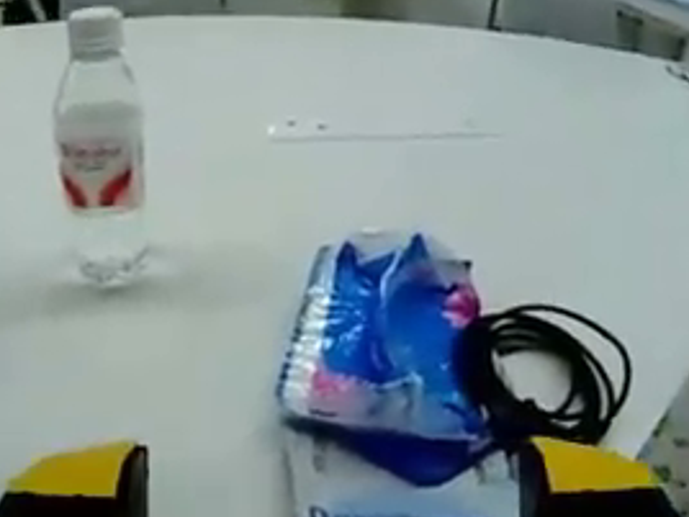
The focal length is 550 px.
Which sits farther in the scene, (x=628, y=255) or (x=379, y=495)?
(x=628, y=255)

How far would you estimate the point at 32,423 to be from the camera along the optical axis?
24.2 cm

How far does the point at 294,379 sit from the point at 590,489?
0.203m

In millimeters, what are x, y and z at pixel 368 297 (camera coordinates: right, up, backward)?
(14, -23, -318)

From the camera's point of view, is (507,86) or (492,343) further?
(507,86)

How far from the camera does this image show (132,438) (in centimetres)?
25.0

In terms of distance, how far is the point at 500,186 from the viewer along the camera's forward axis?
0.528 meters

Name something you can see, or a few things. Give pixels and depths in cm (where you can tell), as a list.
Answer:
- white table (271, 88): 67.6 cm
- clear water bottle (98, 150)
- blue snack packet (386, 333): 28.9 cm
- paler packet (397, 505): 22.9 cm
- coiled black cable (548, 369)

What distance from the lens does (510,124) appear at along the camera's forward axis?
2.236 ft

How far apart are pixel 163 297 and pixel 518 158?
0.430m

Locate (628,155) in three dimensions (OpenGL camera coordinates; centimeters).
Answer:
(38.6, 13.2, -65.7)

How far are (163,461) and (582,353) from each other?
0.257 metres

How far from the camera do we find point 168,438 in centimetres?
25.4

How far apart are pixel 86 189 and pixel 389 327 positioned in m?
0.189

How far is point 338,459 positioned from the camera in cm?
24.8

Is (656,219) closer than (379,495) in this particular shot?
No

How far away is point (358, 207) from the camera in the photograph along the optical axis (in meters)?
0.459

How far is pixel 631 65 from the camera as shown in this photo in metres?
1.226
